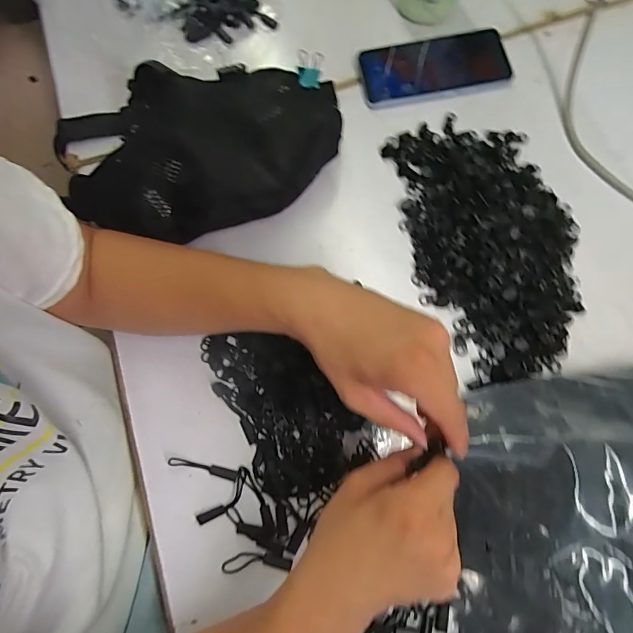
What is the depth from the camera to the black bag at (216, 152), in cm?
37.6
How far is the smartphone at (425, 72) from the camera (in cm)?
44.9
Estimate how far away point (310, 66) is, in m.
0.381
